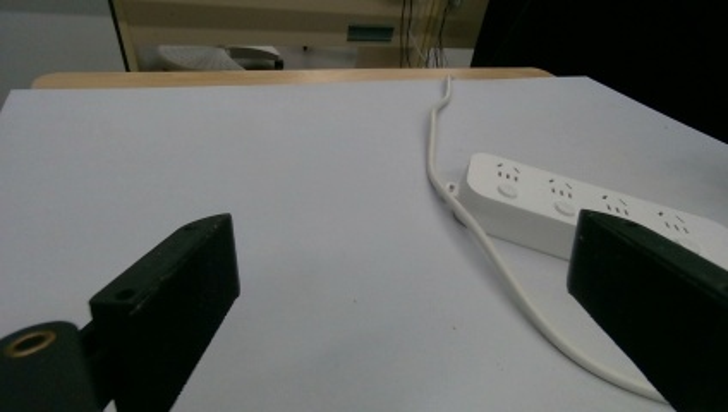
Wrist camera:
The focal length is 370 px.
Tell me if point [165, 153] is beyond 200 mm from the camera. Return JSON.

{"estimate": true}

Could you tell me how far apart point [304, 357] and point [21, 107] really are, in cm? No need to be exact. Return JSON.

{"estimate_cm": 34}

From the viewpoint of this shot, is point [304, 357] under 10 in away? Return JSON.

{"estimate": true}

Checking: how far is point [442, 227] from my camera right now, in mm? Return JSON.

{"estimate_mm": 276}

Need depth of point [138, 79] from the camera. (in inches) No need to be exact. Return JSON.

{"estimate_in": 17}

